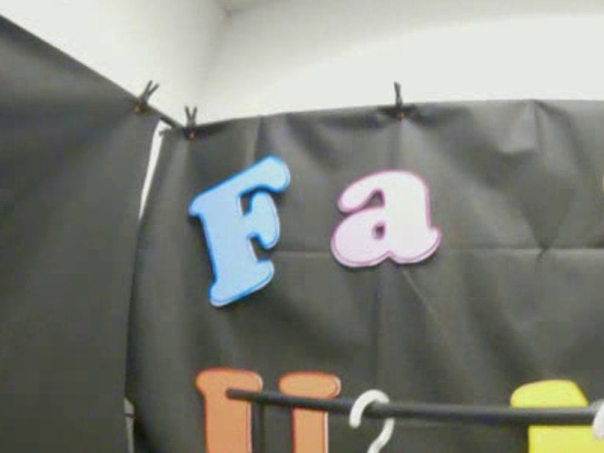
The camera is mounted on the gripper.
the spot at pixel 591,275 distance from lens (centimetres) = 73.7
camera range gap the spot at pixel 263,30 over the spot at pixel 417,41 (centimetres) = 31.3
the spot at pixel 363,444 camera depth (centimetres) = 74.7
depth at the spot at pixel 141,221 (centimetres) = 107.3
